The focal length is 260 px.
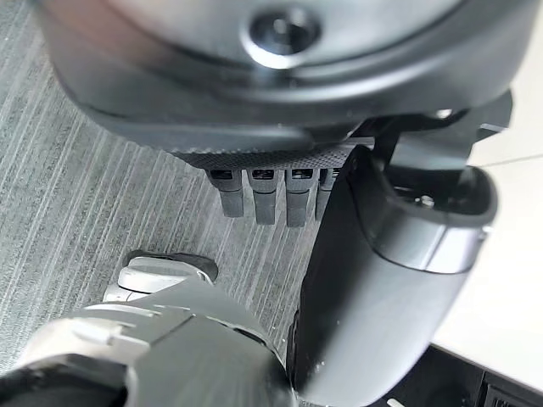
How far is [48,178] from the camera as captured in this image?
442 millimetres

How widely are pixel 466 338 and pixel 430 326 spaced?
544mm

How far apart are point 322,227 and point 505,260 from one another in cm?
55.9

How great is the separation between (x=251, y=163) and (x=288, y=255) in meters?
0.552

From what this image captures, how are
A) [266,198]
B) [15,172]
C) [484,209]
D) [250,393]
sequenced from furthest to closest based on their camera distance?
[15,172], [266,198], [250,393], [484,209]

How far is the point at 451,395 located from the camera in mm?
448

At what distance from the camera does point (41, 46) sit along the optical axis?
1.412 ft

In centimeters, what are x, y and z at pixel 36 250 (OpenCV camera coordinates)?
(-42.8, 6.4, 44.1)

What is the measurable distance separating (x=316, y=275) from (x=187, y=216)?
19.73 inches

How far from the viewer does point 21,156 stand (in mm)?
427

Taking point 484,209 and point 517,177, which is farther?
point 517,177

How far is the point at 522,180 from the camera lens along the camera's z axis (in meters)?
0.484

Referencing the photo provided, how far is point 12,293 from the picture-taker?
1.410ft

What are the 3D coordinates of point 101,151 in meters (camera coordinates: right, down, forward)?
(-0.333, -0.114, 0.468)

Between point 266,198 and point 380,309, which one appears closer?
point 380,309

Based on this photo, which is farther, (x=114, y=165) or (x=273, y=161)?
(x=114, y=165)

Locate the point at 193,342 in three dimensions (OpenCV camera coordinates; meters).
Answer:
(-0.033, 0.047, 0.093)

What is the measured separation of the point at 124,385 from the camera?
0.067 meters

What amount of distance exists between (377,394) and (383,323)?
0.114 ft

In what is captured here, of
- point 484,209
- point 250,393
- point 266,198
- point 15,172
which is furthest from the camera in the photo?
point 15,172

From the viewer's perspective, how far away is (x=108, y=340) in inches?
3.27

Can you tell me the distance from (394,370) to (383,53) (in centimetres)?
8.0

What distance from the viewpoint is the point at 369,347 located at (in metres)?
0.071
